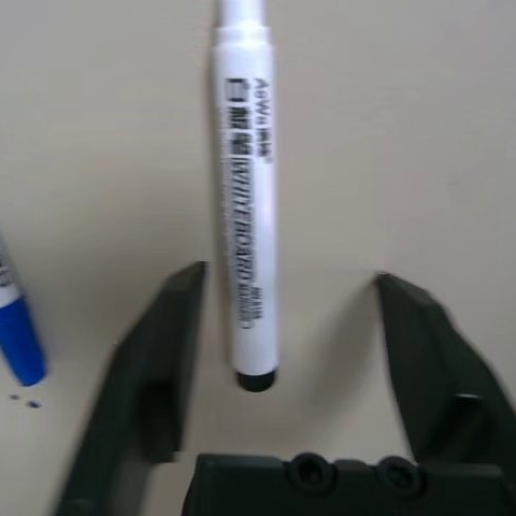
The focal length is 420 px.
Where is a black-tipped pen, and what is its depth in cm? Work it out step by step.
Pixel: (247, 215)
Edges: (220, 196), (275, 195)
Size in the image = √((275 - 220)² + (196 - 195)²) = 55 px
Physical size ≈ 1.5 cm
Depth = focal length · physical size / size in the image = 420 · 1.5 / 55 = 11.5 cm
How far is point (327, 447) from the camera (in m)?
0.17
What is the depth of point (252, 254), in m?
0.12
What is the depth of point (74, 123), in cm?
12.0
